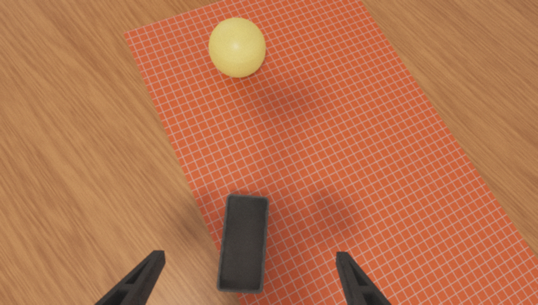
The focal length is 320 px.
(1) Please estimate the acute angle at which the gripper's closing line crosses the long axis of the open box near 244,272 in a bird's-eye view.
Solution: 86°
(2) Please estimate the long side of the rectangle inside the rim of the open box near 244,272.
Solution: 7.7 cm
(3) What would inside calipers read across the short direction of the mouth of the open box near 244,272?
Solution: 3.5 cm
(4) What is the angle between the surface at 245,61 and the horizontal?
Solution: 64°
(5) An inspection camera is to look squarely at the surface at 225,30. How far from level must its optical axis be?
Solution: 67°
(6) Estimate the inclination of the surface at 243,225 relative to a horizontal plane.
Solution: 0°
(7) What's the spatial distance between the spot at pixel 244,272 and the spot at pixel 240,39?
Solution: 20.9 cm
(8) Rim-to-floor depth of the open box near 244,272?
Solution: 1.5 cm
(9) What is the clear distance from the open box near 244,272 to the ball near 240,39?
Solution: 11.6 cm
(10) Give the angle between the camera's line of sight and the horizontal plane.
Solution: 72°
